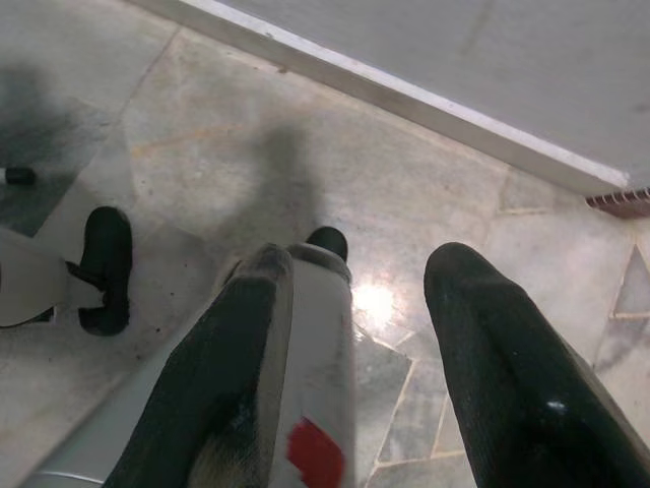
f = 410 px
Query: How far from the camera would you say the stone floor at (427, 172) is? A rough figure will do. Tell me briefly.
Result: Depth: 25in.
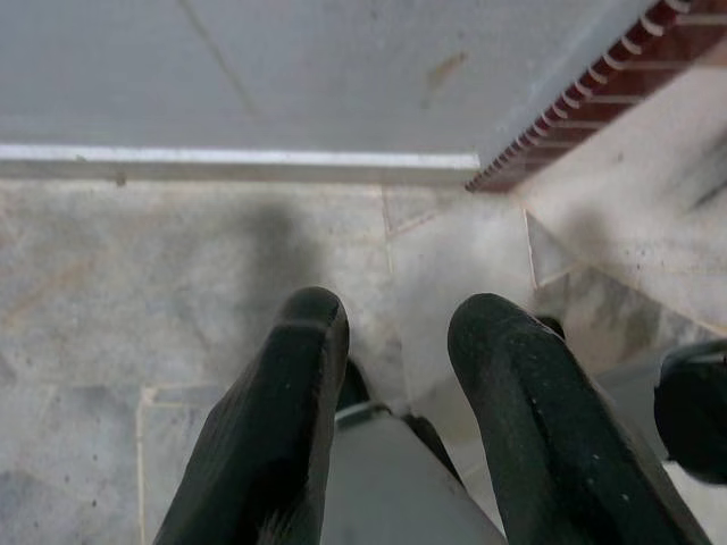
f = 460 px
Query: How far from the camera would you say the marble floor at (115, 285) is? A rough figure will do. Tell me briefly.
Result: Depth: 26in.
